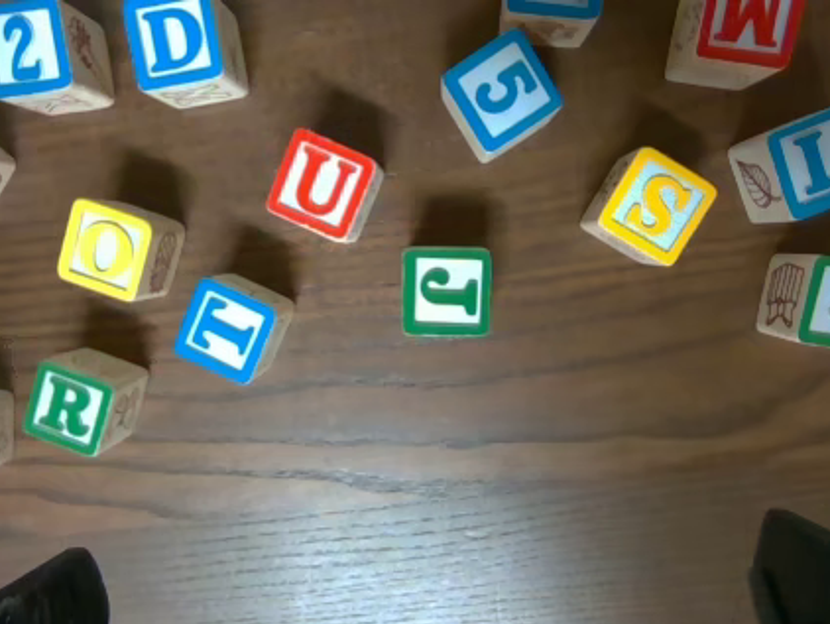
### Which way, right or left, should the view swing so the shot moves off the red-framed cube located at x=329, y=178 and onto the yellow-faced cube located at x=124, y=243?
Left.

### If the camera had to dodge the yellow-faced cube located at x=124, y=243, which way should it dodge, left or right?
Right.

